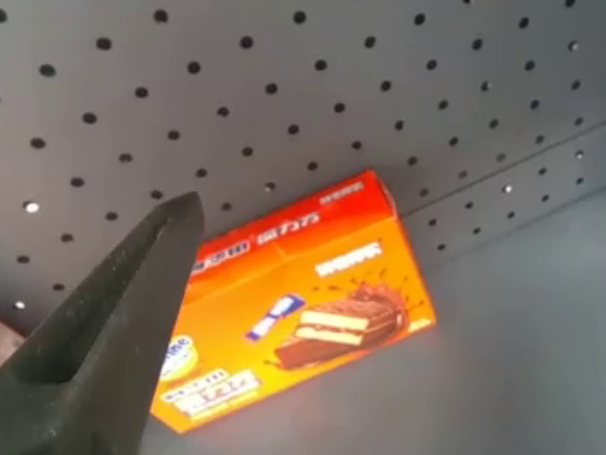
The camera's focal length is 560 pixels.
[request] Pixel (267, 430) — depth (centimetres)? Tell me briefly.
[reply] Close to 34.3 cm.
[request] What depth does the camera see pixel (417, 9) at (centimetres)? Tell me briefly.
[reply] Estimated at 25.7 cm.
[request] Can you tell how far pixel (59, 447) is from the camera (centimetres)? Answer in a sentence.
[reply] That's 7.4 cm.
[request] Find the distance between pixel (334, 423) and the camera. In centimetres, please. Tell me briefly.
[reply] Roughly 32.8 cm.
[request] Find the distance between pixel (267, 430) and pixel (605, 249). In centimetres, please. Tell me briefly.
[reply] ~23.7 cm
